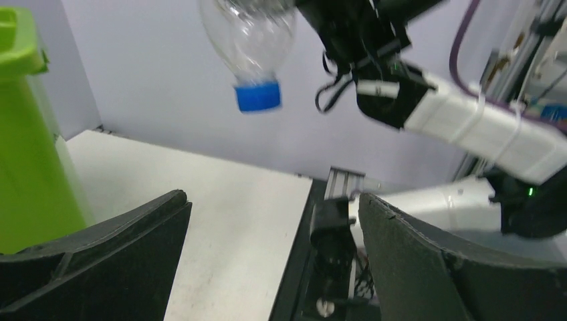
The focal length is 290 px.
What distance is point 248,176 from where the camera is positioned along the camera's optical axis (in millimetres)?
744

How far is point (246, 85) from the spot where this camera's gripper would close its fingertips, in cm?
7.5

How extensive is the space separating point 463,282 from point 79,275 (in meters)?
0.089

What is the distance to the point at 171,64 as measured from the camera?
2.410ft

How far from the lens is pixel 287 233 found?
1.971 ft

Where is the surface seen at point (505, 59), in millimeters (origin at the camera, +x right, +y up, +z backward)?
(436, 205, -557)

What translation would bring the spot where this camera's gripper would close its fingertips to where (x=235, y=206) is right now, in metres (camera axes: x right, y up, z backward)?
(-0.100, -0.079, -0.501)

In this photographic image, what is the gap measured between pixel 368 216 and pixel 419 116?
0.735ft

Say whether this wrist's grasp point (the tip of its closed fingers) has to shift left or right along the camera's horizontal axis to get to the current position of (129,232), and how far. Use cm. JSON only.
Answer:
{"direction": "left", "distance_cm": 4.4}

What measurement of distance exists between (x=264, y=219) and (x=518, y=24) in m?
0.626

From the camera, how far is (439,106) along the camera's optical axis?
30.4 centimetres

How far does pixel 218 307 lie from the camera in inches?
18.27

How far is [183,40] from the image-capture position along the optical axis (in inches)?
27.20

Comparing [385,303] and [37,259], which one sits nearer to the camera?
[37,259]

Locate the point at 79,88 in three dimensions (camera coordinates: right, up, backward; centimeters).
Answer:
(-57.9, 21.6, -81.7)

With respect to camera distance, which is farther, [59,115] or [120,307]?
[59,115]

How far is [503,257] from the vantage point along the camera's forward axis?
6.8 cm

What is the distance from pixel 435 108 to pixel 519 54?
0.350 m

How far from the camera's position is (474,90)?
0.328 metres

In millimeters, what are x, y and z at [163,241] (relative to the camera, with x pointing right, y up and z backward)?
(-48, -31, -118)

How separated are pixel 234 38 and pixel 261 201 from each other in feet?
1.741

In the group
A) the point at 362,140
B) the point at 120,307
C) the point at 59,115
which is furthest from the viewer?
the point at 59,115

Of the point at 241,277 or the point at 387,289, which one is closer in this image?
the point at 387,289

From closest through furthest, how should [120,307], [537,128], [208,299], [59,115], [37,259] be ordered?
[37,259]
[120,307]
[537,128]
[208,299]
[59,115]

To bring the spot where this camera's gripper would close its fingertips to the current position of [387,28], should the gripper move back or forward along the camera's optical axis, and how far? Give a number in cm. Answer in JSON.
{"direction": "forward", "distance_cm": 12.9}

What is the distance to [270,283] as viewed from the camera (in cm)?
50.5

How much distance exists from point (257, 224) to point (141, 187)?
0.976ft
